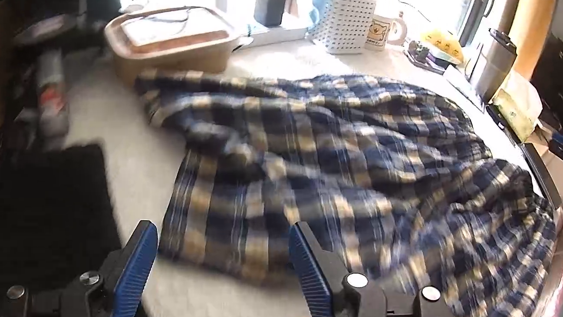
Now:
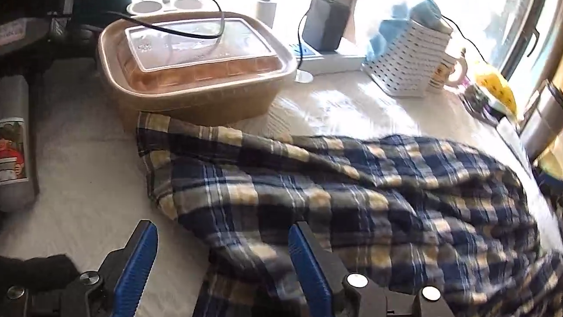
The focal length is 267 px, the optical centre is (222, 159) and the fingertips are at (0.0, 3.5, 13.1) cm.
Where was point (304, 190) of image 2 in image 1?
[242, 103]
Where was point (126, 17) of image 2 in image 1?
[122, 14]
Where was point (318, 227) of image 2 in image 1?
[255, 122]
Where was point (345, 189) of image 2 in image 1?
[272, 100]
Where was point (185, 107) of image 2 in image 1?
[165, 63]
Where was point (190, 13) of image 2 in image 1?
[165, 9]
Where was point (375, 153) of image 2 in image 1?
[304, 86]
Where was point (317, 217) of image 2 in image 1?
[251, 114]
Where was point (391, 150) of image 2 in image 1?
[320, 84]
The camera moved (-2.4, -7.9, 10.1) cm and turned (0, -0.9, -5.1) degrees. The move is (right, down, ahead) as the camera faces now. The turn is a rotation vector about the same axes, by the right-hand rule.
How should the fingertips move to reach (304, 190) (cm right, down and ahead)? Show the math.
Match in image 1: (242, 103)
Lens distortion: small
Without the rotation = (242, 103) rotated by (0, 0.9, 5.1) degrees = (251, 105)
Parallax in y = 105 - 190 = -85 px
Pixels from centre = 105 - 159 = -54 px
Depth = (focal length * move down - pixels from centre * move ahead) / parallax = (267 * (-7.9) - (-54) * 10.1) / (-85) = (-2109.3 - (-545.4)) / (-85) = -1563.9 / (-85) = 18.4 cm
Right of the camera ~ 5.9 cm
Down from the camera ~ 2.2 cm
Offset = (right, down, depth) - fingertips = (5.9, 2.2, 18.4) - (0.0, 3.5, 13.1) = (5.9, -1.3, 5.3) cm
Between the fingers? no
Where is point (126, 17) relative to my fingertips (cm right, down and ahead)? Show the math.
Match in image 1: (122, 14)
Lens distortion: too large to triangulate
Depth ~ 21.5 cm
Right of the camera ~ -9.0 cm
Down from the camera ~ -13.5 cm
Offset = (right, down, depth) - fingertips = (-9.0, -13.5, 21.5) - (0.0, 3.5, 13.1) = (-9.0, -17.0, 8.4) cm
Between the fingers? no
